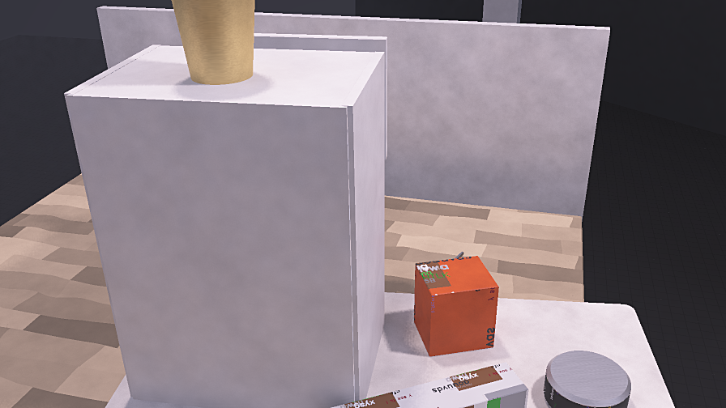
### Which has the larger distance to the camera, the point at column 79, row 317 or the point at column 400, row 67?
the point at column 400, row 67

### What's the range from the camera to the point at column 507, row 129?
118.1 centimetres

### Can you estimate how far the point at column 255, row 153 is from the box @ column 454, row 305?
31.2 centimetres

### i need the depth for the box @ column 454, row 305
76.6 centimetres

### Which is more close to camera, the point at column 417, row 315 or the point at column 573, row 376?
the point at column 573, row 376

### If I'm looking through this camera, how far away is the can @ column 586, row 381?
70.0 centimetres

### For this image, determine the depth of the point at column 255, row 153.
57.7 centimetres

